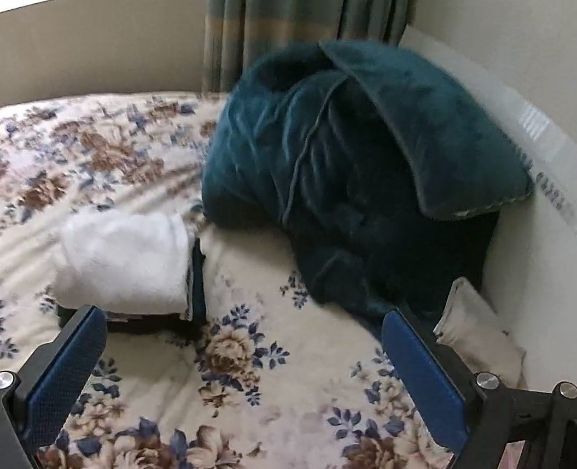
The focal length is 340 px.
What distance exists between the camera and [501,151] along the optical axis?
0.750 meters

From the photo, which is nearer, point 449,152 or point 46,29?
point 449,152

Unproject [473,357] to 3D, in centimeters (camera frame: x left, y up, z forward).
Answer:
(-46.4, -30.6, 70.1)

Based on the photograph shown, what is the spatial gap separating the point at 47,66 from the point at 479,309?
199.5cm

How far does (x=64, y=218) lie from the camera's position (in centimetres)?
74.6

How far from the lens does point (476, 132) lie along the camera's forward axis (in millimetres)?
771

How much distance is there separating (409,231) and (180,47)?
4.094 ft

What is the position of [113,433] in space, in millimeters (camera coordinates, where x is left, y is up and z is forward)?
(298, -368, 467)

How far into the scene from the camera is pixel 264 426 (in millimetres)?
550

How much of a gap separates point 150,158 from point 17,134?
0.601 meters

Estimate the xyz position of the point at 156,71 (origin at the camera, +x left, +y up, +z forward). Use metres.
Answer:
(0.602, 0.757, 1.347)

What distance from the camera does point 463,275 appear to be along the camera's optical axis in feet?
2.825

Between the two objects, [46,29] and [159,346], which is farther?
[46,29]

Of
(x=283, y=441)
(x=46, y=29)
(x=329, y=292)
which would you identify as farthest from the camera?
(x=46, y=29)

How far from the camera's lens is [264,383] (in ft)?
2.014

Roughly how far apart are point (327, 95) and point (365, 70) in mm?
150

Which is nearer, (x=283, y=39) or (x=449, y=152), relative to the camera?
(x=449, y=152)

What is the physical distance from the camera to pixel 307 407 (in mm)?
593

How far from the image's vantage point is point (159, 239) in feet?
2.305

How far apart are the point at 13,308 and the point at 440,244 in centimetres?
103.1

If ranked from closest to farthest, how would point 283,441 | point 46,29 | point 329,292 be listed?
point 283,441, point 329,292, point 46,29

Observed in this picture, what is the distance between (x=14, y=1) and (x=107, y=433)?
6.325ft

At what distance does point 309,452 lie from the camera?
0.527 meters
